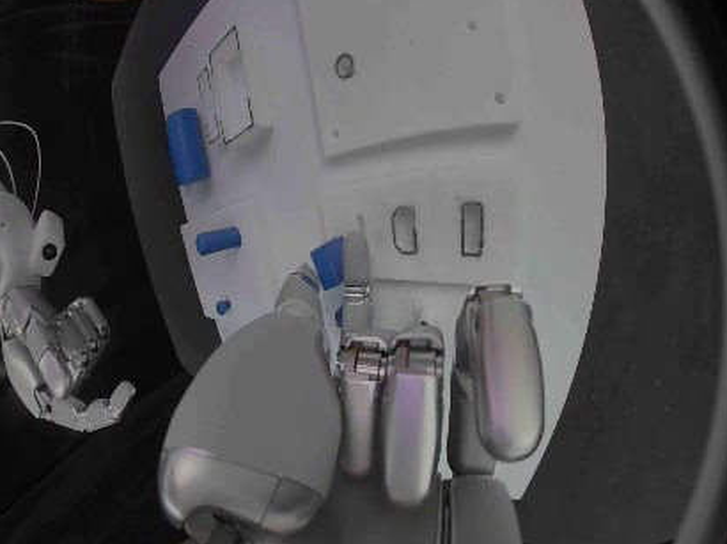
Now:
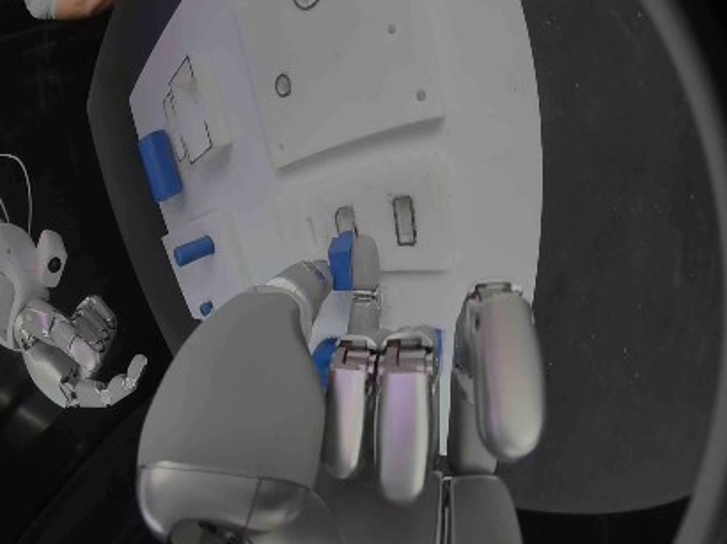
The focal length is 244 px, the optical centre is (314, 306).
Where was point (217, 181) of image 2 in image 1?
[251, 168]
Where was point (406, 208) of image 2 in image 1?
[476, 215]
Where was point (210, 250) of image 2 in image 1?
[235, 242]
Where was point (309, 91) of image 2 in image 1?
[376, 75]
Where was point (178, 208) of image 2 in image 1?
[202, 196]
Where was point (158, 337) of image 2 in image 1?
[165, 336]
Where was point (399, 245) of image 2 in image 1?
[463, 255]
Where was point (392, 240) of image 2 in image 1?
[456, 249]
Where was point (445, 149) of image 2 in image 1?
[518, 159]
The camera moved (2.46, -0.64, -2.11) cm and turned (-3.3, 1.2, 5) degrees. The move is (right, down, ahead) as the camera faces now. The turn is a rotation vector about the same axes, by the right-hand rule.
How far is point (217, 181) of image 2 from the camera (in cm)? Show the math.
Match in image 1: (251, 168)
Lens distortion: too large to triangulate
Estimated depth ≈ 20.5 cm
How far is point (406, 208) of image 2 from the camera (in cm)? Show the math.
Match in image 1: (476, 215)
Lens distortion: too large to triangulate
Estimated depth ≈ 12.4 cm
